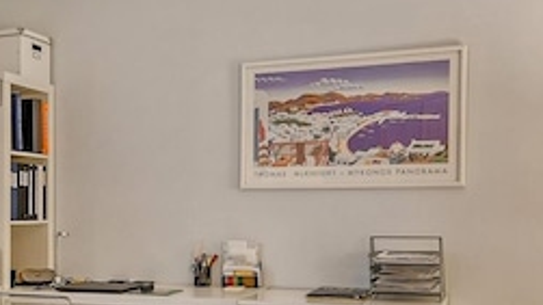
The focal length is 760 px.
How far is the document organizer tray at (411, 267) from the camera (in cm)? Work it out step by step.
Opposite edges: (368, 267), (444, 267)
Real size: about 31.2 cm
Size in pixels = 444 - 368 = 76 px
Distance from the camera = focal length * real size / size in pixels = 760 * 31.2 / 76 = 312.0 cm
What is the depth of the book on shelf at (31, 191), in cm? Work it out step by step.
Opposite edges: (29, 163), (29, 221)
Real size: about 29.3 cm
Size in pixels = 221 - 163 = 58 px
Distance from the camera = focal length * real size / size in pixels = 760 * 29.3 / 58 = 383.9 cm
